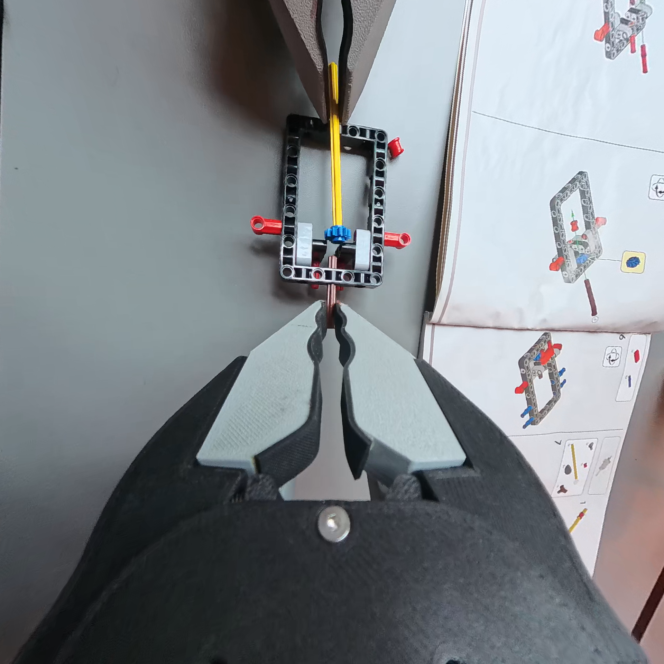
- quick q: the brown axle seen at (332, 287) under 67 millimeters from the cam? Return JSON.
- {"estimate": false}
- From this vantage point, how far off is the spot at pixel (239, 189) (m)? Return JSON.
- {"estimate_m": 0.157}
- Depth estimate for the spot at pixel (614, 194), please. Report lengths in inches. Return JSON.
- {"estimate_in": 7.4}
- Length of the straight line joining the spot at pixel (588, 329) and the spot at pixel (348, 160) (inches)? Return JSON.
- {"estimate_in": 8.1}
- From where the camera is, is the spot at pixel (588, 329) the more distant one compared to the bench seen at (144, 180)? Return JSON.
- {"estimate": true}
